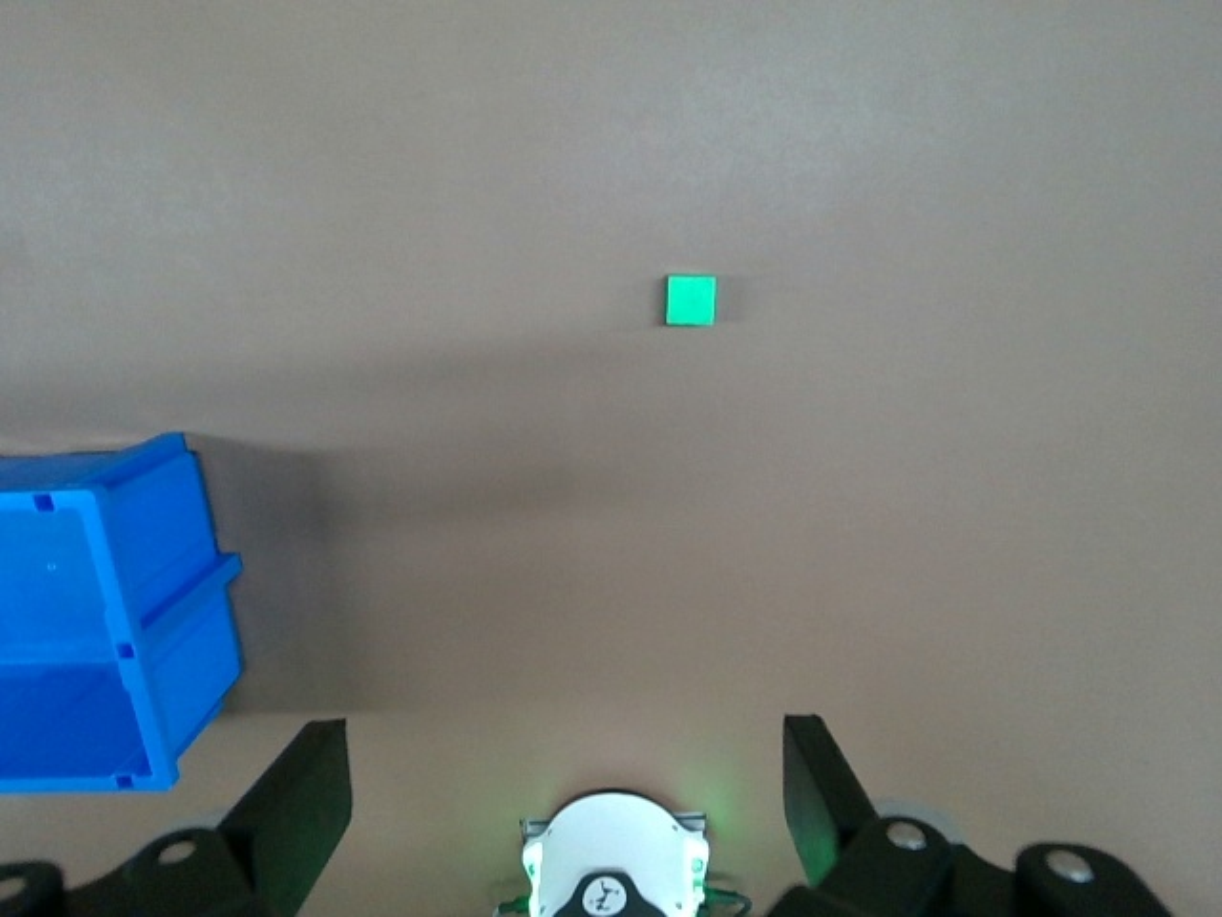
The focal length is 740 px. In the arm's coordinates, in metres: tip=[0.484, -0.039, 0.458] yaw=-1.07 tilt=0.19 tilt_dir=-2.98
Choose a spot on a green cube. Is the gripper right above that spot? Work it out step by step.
Green cube: at (690, 295)
Where the gripper would land: (631, 371)
Offset right in the image: about 0.045 m
Offset up in the image: about 0.063 m
Image right, in the arm's axes = (cos(yaw), sin(yaw)) = (cos(-1.07), sin(-1.07)) = (0.480, -0.877)
Image up, in the arm's axes = (-sin(yaw), cos(yaw)) = (0.877, 0.480)
Move = offset right * image right + offset up * image up = 0.045 * (0.480, -0.877) + 0.063 * (0.877, 0.480) = (0.077, -0.009) m
New position = tip + move = (0.484, -0.039) + (0.077, -0.009) = (0.561, -0.048) m
Distance to move = sqrt(0.077^2 + (-0.009)^2) = 0.078 m
Lined up (within 0.02 m)? 0.078 >= 0.02, so no
